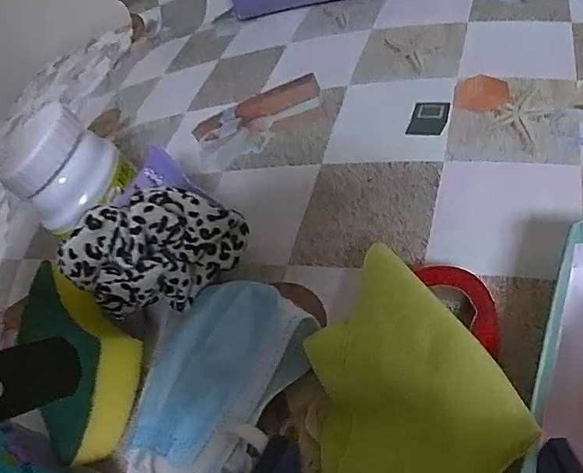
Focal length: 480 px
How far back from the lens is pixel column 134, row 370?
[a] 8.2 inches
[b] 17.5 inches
a
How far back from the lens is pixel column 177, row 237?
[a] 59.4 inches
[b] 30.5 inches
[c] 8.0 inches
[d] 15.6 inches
c
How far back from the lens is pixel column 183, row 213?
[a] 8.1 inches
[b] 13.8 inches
a
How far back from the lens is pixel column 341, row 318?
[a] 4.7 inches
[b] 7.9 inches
b
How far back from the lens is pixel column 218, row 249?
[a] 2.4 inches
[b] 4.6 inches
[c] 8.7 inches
c
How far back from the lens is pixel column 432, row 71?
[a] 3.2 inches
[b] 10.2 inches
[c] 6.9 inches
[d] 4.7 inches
b
